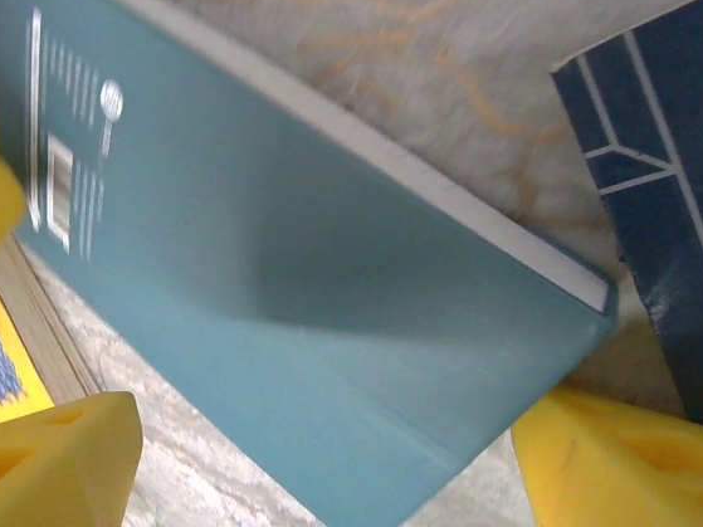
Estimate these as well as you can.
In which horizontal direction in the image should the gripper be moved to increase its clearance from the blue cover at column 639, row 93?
Left
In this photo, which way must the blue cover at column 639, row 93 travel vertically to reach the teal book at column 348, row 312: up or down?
Down
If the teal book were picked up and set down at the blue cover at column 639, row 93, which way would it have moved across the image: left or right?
Right
